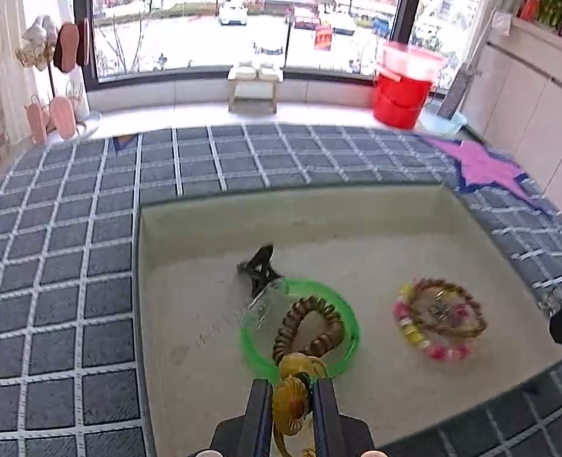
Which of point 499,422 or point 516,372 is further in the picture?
point 516,372

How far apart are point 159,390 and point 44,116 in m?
1.749

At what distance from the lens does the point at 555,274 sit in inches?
12.11

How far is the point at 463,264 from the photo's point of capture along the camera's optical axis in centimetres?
29.9

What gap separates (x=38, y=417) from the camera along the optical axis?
16.2 cm

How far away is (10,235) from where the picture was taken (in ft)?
0.906

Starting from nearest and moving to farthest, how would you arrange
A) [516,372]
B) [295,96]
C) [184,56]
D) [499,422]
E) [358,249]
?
[499,422], [516,372], [358,249], [184,56], [295,96]

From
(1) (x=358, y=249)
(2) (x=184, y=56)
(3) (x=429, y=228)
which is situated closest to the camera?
(1) (x=358, y=249)

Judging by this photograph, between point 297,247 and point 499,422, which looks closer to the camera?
point 499,422

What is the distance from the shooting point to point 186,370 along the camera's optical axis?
199 millimetres

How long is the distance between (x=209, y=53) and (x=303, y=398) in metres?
2.044

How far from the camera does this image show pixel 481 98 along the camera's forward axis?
5.990 feet

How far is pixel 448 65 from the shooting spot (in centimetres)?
197.1

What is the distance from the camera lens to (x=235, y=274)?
0.260 metres

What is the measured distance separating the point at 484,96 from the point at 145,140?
2.053 meters

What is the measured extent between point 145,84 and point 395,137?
1.716 meters

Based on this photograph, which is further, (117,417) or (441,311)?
(441,311)

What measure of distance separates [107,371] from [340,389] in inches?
5.75

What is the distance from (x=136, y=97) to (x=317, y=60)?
1.025 m

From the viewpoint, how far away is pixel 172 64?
1.821m

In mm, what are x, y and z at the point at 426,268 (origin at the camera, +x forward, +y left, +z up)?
(288, -123, -31)

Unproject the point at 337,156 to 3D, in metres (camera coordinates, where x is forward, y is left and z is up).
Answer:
(0.417, -0.065, 0.086)

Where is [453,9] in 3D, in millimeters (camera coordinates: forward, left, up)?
(1735, -999, 1390)
